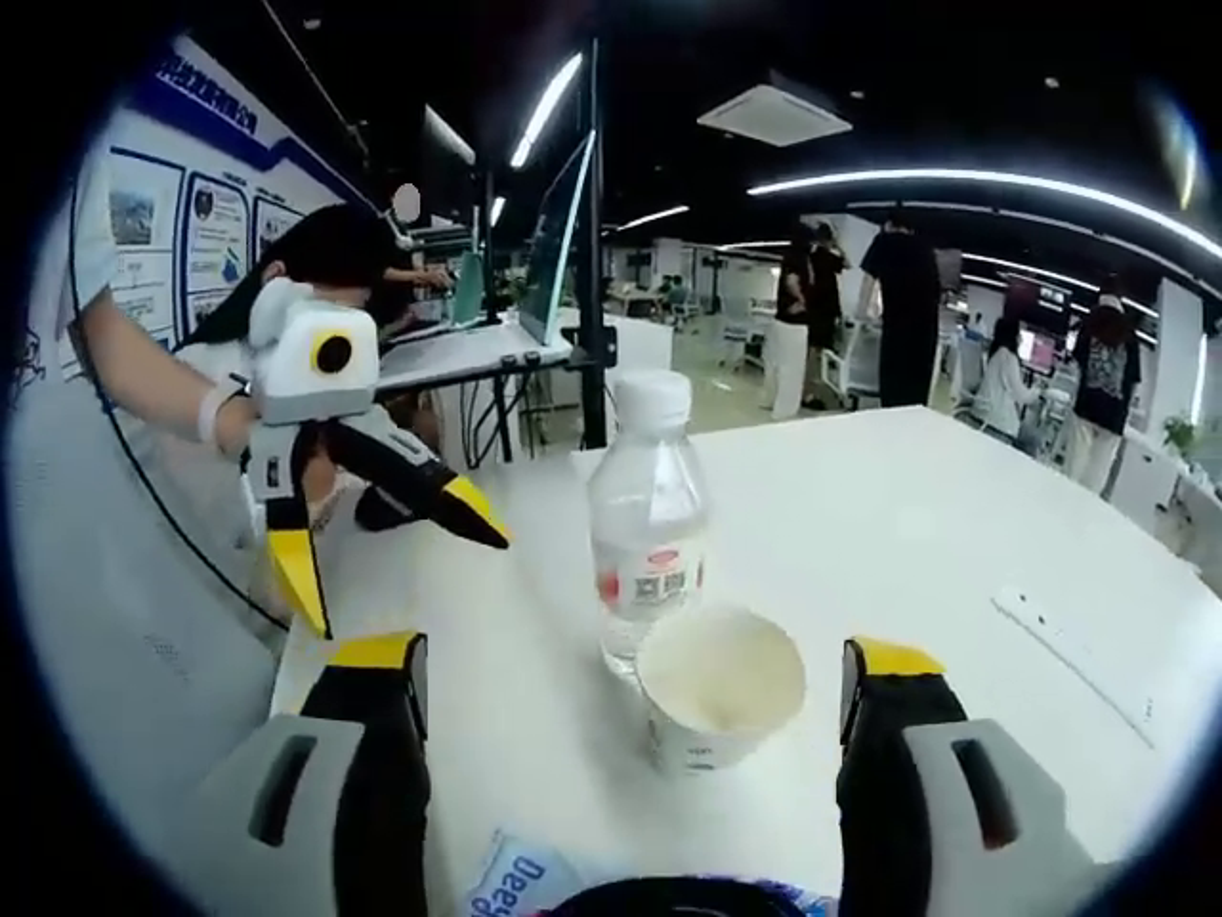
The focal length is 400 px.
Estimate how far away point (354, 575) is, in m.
0.290
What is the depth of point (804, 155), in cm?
294.8
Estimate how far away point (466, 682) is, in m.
0.213
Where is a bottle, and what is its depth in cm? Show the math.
Pixel: (646, 486)
Edge pixels: (592, 526), (707, 517)
Apparent size = √((707 - 592)² + (526 - 517)²) = 115 px
Actual size ≈ 5.2 cm
Distance = focal length × actual size / apparent size = 400 × 5.2 / 115 = 18.1 cm
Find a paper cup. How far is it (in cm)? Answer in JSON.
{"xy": [718, 669], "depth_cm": 15.4}
